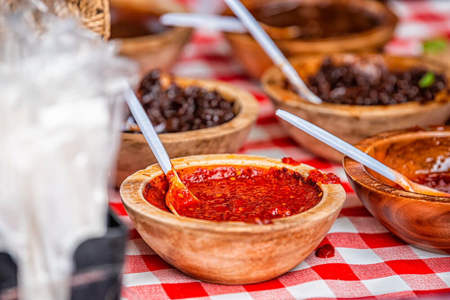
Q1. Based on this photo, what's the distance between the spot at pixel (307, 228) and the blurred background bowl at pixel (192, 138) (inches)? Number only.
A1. 6.0

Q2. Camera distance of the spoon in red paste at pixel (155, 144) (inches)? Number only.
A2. 21.8

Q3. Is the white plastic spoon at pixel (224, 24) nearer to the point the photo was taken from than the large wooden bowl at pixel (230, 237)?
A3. no

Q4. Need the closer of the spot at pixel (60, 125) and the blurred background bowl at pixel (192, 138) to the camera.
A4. spot at pixel (60, 125)

